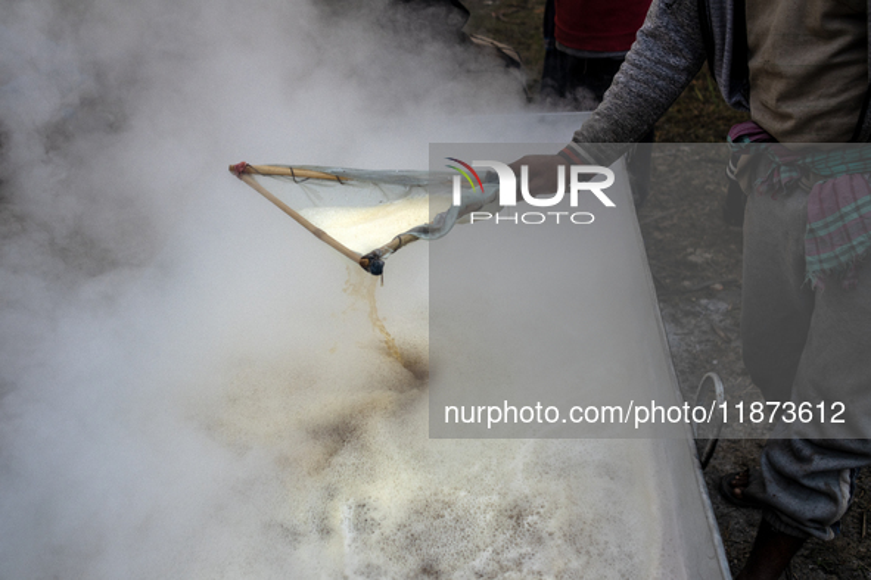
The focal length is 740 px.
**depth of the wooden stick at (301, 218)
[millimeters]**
1377 mm.

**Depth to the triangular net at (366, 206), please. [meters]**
1.447 m.

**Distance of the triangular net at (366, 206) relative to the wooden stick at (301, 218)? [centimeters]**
13.7 cm.

